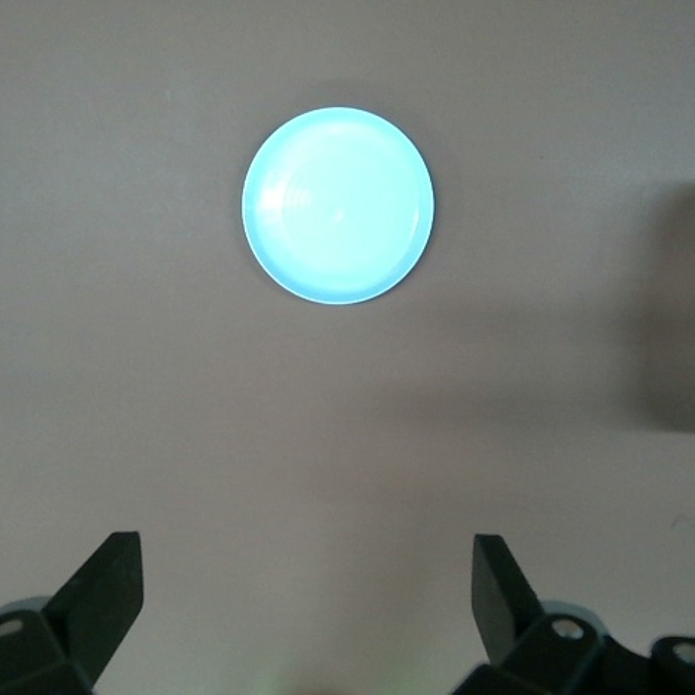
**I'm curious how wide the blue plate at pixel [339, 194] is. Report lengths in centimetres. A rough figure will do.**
About 19 cm.

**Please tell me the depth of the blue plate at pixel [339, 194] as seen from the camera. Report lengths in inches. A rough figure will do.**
Somewhere near 22 in.

